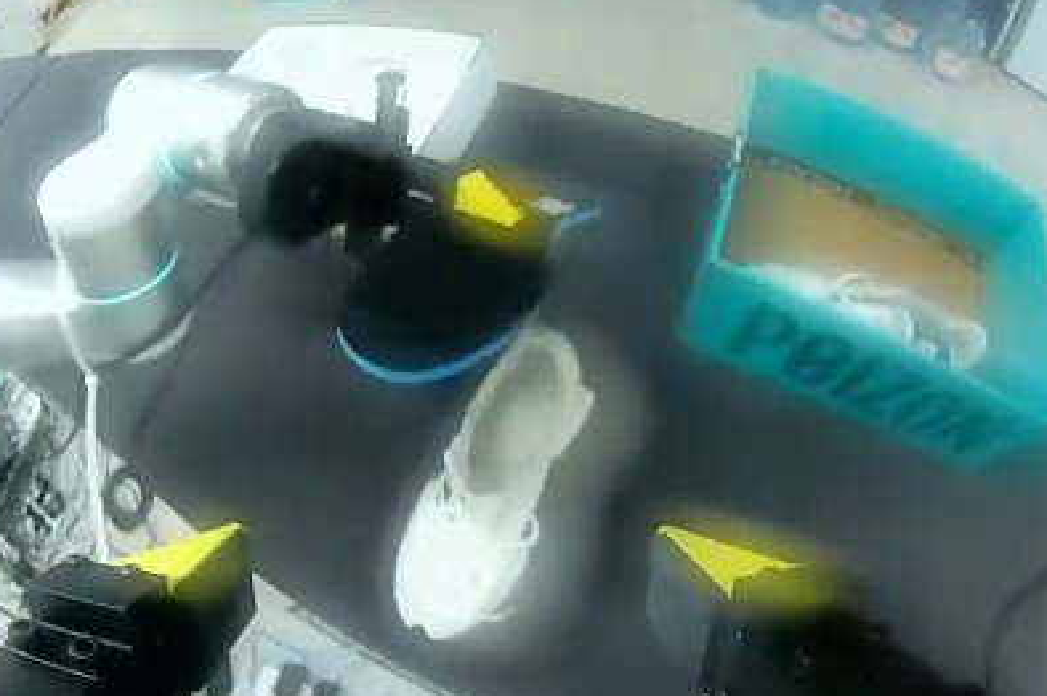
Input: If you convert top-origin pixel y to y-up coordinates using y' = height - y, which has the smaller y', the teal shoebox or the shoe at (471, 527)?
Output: the shoe
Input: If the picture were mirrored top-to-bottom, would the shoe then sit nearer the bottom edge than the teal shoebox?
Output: no
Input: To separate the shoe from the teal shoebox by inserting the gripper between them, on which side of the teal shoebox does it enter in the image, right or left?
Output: left
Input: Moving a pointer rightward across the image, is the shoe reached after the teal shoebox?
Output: no
